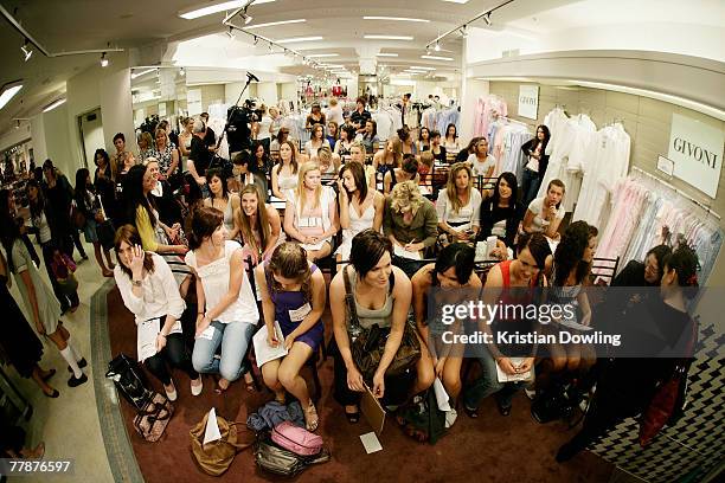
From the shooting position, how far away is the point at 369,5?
623 centimetres

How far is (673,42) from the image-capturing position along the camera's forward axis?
4008 millimetres

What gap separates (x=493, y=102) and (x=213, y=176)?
270 inches

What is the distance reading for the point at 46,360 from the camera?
343 cm

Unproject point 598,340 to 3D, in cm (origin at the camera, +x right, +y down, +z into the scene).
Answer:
(169, 71, 286)

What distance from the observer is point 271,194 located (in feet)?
18.3

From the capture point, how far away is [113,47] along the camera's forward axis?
6.13m

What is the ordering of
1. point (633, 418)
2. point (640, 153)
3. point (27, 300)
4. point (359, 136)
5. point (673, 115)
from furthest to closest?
point (359, 136) > point (640, 153) > point (673, 115) > point (27, 300) > point (633, 418)

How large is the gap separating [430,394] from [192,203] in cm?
392

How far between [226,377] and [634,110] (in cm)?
524

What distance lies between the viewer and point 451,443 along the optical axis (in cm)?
280

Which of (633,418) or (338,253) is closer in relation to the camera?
(633,418)

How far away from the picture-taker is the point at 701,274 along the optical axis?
3129 mm

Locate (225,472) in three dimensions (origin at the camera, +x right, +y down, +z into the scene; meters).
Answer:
(-0.89, 1.50, 2.59)

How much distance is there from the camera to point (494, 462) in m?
2.68

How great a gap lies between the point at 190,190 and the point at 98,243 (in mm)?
1232

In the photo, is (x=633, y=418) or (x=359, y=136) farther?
(x=359, y=136)

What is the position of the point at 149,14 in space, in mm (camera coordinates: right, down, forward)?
(-2516, -2684, 4730)

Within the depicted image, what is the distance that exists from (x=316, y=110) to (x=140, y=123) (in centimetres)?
457

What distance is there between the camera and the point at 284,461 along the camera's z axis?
99.1 inches

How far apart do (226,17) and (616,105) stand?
5328 mm

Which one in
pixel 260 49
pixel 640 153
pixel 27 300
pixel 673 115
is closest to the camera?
pixel 27 300

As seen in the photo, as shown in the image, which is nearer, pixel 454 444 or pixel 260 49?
pixel 454 444
